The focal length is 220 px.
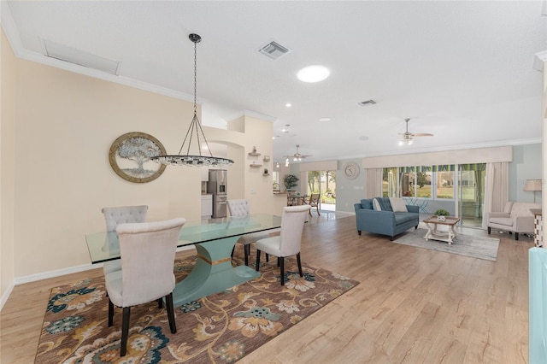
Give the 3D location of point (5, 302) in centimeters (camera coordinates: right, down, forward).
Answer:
(-284, 127, 235)

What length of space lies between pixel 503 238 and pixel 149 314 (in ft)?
23.4

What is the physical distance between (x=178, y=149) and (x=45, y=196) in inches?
72.9

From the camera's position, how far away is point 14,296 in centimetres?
246

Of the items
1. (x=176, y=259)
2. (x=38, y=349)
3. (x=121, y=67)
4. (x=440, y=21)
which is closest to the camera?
(x=38, y=349)

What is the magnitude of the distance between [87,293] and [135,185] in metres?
1.62

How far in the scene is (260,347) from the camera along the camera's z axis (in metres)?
1.75

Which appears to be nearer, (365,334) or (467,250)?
(365,334)

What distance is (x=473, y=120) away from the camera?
206 inches

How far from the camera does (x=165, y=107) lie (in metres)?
3.88

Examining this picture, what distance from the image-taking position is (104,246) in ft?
6.73

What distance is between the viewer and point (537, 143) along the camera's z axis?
5.70m

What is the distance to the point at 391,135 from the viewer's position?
265 inches

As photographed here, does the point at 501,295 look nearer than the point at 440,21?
No

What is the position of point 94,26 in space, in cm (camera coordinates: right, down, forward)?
(-186, -161, 230)

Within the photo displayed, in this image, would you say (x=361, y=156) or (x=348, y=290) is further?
(x=361, y=156)

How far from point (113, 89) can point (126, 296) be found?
125 inches

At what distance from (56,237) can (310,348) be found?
3.51m

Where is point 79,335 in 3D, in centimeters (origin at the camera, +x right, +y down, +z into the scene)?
(-163, 129, 186)

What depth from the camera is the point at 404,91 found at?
3727mm

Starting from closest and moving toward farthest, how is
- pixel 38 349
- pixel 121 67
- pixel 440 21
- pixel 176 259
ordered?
pixel 38 349 < pixel 440 21 < pixel 121 67 < pixel 176 259

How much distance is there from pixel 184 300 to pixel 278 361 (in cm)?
125

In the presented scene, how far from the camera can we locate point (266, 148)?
5.31 m
